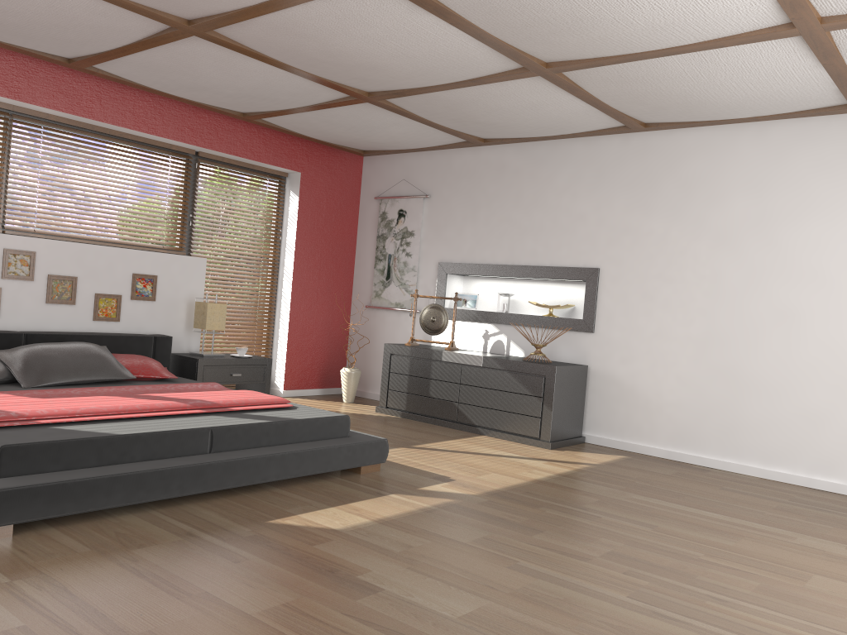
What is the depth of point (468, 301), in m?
6.664
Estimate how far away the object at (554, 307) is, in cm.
614.4
